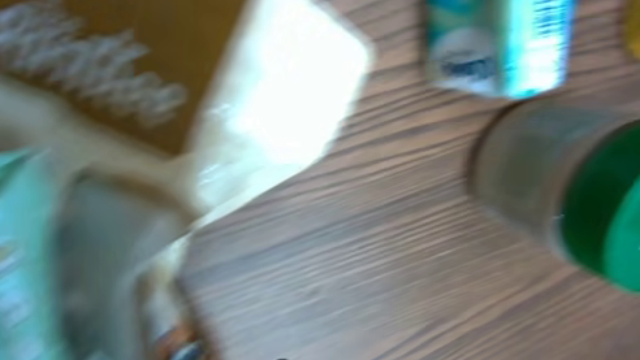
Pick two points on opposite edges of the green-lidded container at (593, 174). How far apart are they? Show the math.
Actual span: about 6.5 cm
Edges: (584, 268), (610, 112)
Span in the image = sqrt((610 - 584)^2 + (268 - 112)^2) = 158 px
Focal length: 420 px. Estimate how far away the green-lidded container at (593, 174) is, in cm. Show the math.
Distance from the camera = focal length * actual span / span in the image = 420 * 6.5 / 158 = 17.3 cm
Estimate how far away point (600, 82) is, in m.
0.22
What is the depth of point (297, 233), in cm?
21.0
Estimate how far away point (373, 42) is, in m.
0.18
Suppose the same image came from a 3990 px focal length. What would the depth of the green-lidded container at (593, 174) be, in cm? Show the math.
Distance from the camera = focal length * actual span / span in the image = 3990 * 6.5 / 158 = 164.1 cm
